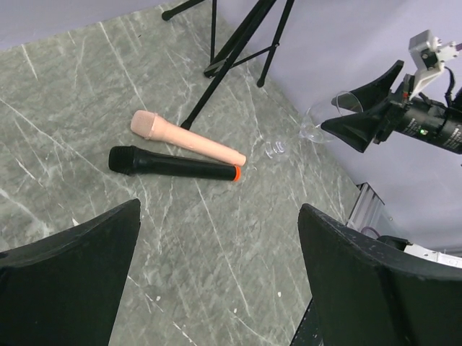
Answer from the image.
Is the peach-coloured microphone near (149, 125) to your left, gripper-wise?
yes
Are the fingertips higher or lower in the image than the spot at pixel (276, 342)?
higher
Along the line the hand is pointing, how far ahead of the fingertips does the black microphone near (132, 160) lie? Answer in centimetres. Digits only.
21.2
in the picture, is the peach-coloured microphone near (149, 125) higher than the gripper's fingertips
yes
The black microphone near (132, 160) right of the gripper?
no
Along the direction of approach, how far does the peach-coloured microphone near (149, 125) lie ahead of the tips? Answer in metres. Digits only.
0.284
